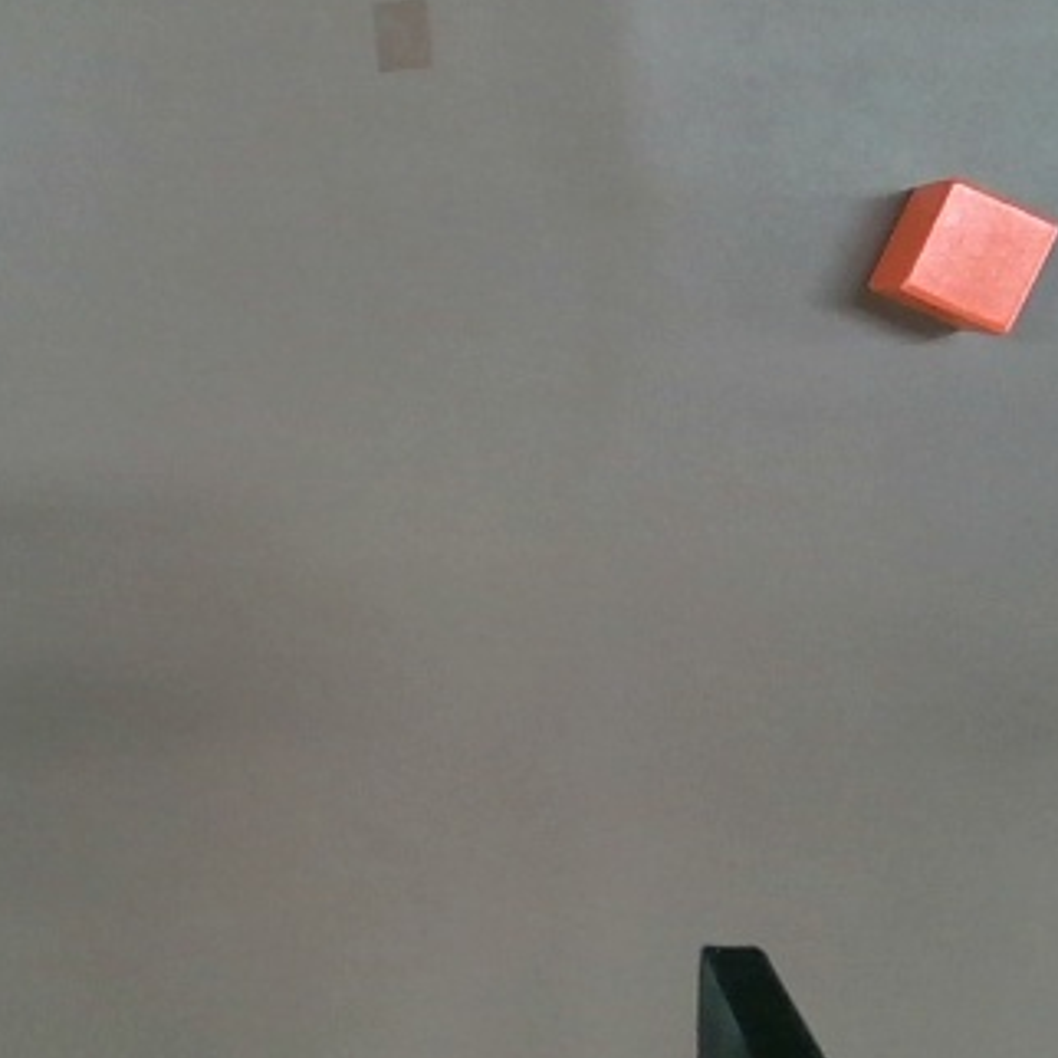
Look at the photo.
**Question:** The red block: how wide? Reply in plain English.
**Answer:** 5.8 centimeters wide.

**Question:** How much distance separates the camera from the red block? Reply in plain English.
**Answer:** Roughly 51.8 centimeters.

